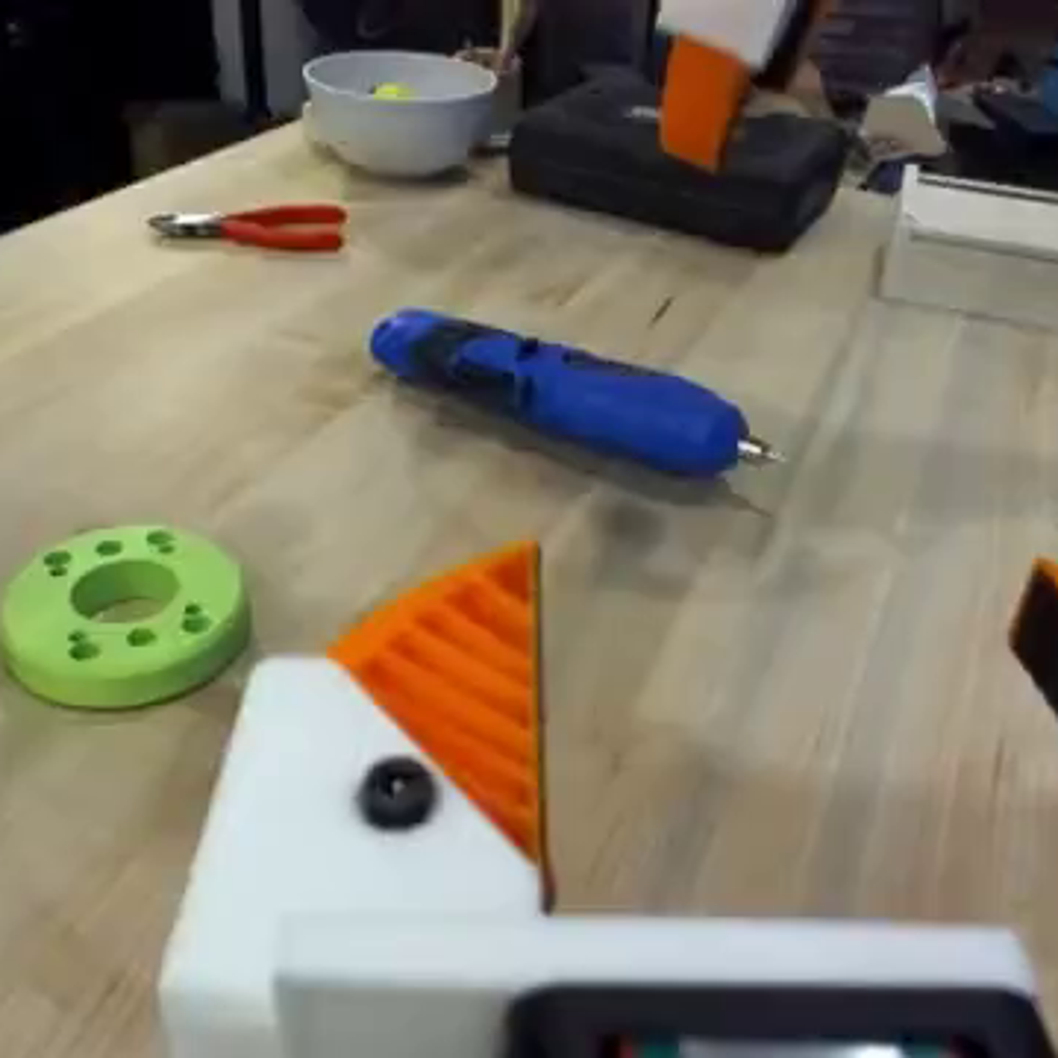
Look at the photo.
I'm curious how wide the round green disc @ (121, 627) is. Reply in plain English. The width of the round green disc @ (121, 627) is 3.4 in.
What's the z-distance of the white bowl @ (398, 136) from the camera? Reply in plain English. Along the camera's viewing axis, the white bowl @ (398, 136) is 31.7 in out.
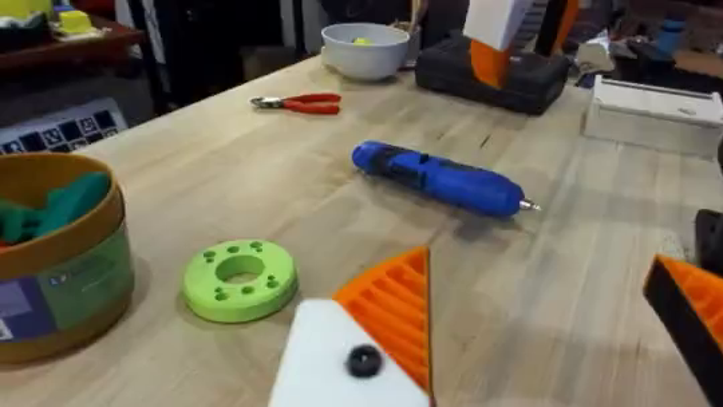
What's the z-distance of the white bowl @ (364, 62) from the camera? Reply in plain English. Along the camera's viewing axis, the white bowl @ (364, 62) is 31.7 in out.
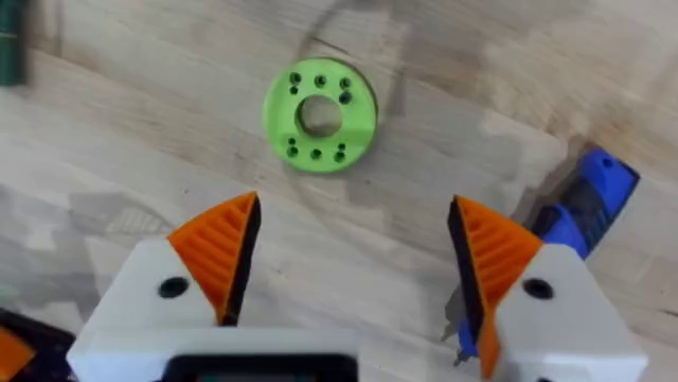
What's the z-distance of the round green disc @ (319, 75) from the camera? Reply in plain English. Along the camera's viewing axis, the round green disc @ (319, 75) is 11.6 in out.
